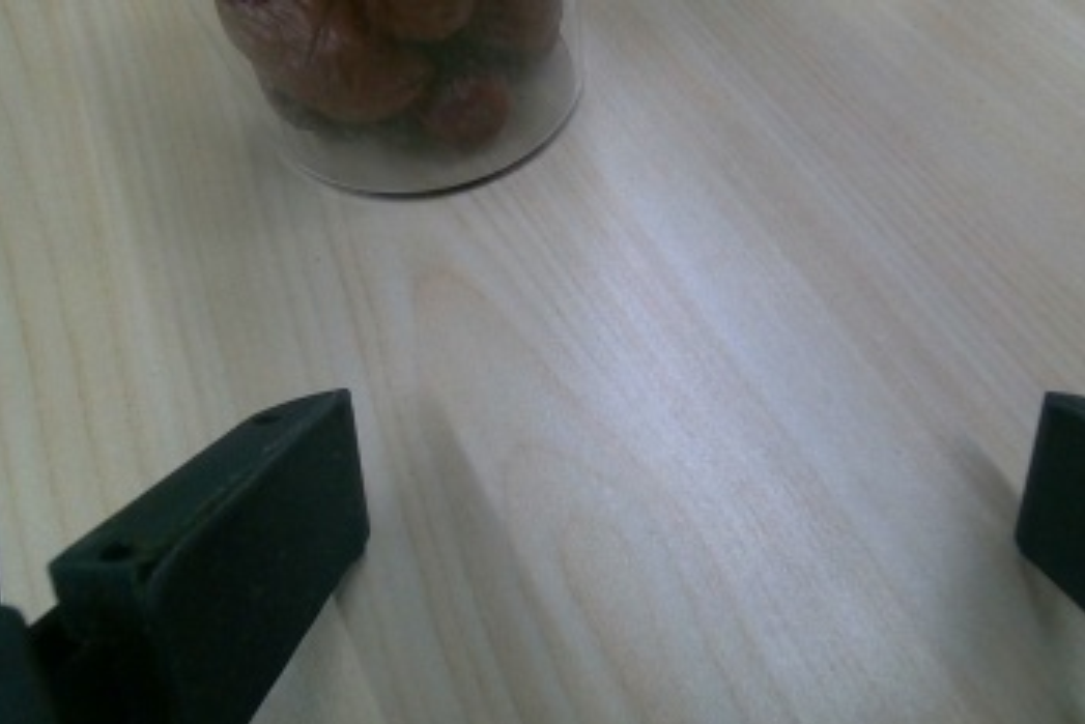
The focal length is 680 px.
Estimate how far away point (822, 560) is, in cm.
9.4
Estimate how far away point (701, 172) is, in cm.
12.8
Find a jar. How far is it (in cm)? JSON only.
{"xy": [424, 88], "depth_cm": 10.9}
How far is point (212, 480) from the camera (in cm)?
6.1
